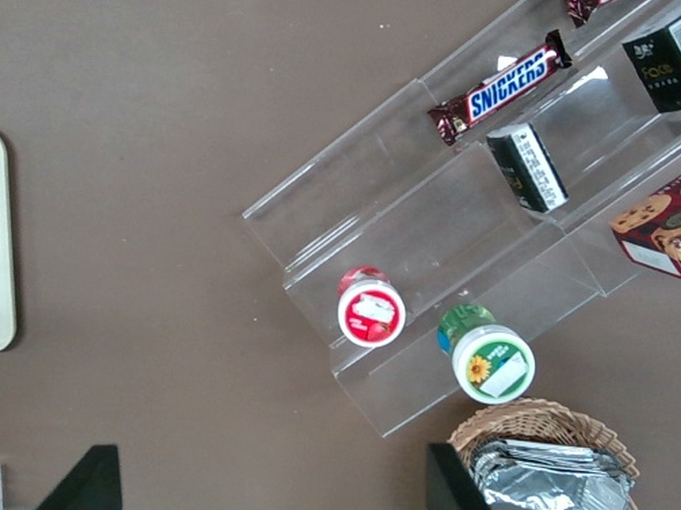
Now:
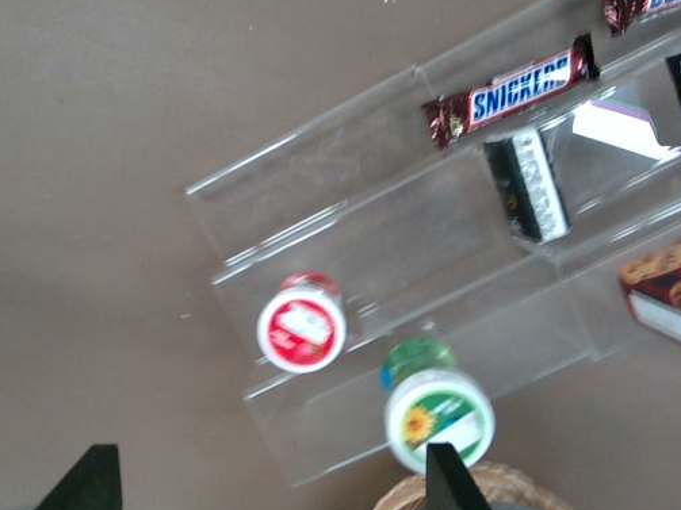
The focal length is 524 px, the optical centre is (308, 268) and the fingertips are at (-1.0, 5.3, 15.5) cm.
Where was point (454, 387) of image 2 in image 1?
[501, 336]
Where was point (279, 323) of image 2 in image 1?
[355, 312]
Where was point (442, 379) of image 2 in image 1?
[491, 331]
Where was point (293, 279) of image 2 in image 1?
[350, 274]
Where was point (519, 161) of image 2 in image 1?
[519, 151]
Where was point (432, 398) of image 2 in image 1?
[486, 347]
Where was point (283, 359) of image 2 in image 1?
[362, 338]
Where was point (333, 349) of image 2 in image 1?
[399, 324]
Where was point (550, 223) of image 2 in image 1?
[552, 195]
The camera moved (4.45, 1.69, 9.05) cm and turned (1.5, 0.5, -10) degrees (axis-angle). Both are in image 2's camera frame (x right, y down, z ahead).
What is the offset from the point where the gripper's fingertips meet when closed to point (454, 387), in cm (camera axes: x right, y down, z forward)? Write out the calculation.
Match in image 1: (501, 336)
Lens distortion: small
With the camera's turn undone = (501, 336) rotated by (-1.5, -0.5, 10) degrees = (481, 382)
Disparity in x = 481 − 454 = 27 px
Pixels from centre = 481 − 308 = 173 px
Depth = (focal length × move right − pixels from centre × move ahead) / disparity = (524 × 4.45 − 173 × 9.05) / 27 = (2331.8 − 1565.65) / 27 = 766.15 / 27 = 28.4 cm
Right of the camera = (x − centre x) × depth / focal length = (454 − 308) × 28.4 / 524 = 7.9 cm
Down from the camera = (y − centre y) × depth / focal length = (387 − 268) × 28.4 / 524 = 6.4 cm
From the fingertips = (right, down, depth) − fingertips = (7.9, 6.4, 28.4) − (-1.0, 5.3, 15.5) = (8.9, 1.1, 12.9) cm
Would closing now pinch that exact spot? no
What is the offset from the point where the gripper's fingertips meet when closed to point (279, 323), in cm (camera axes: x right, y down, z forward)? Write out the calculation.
Match in image 1: (355, 312)
Lens distortion: small
With the camera's turn undone = (355, 312) rotated by (-1.5, -0.5, 10) degrees = (341, 333)
Disparity in x = 341 − 279 = 62 px
Pixels from centre = 341 − 308 = 33 px
Depth = (focal length × move right − pixels from centre × move ahead) / disparity = (524 × 4.45 − 33 × 9.05) / 62 = (2331.8 − 298.65) / 62 = 2033.15 / 62 = 32.8 cm
Right of the camera = (x − centre x) × depth / focal length = (279 − 308) × 32.8 / 524 = -1.8 cm
Down from the camera = (y − centre y) × depth / focal length = (323 − 268) × 32.8 / 524 = 3.4 cm
From the fingertips = (right, down, depth) − fingertips = (-1.8, 3.4, 32.8) − (-1.0, 5.3, 15.5) = (-0.8, -1.9, 17.3) cm
Would closing now pinch that exact spot? no
